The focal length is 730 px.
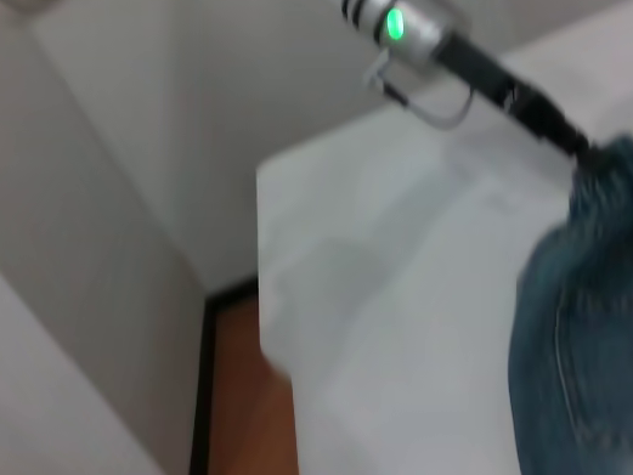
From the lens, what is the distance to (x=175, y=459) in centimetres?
151.5

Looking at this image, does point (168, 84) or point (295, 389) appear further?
point (168, 84)

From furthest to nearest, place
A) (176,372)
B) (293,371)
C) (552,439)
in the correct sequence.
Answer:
(176,372) → (293,371) → (552,439)

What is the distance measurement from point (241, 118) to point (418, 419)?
1.262 metres

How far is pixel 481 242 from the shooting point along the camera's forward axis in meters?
0.558

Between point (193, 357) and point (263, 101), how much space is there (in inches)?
25.41

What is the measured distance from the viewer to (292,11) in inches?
58.08

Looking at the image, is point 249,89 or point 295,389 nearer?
point 295,389

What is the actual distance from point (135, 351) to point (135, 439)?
0.196 metres

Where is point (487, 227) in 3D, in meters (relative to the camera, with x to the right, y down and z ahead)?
(0.132, -0.008, 0.569)

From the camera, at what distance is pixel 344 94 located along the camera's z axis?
157.6 cm

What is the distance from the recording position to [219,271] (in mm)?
1882

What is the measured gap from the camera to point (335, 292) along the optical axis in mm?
587

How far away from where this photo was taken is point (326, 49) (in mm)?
1521

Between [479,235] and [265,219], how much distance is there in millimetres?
256

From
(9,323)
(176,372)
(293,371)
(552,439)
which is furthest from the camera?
(176,372)

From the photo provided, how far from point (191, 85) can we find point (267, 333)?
3.615ft

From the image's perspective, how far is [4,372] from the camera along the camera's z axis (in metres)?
1.249

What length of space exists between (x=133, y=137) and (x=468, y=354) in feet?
4.369

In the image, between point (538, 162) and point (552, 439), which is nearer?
point (552, 439)

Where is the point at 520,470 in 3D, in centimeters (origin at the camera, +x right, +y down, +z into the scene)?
(10.3, 11.8, 37.6)

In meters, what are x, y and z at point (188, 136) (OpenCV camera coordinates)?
(-0.288, -0.228, 1.656)

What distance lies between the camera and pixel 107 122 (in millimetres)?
1637
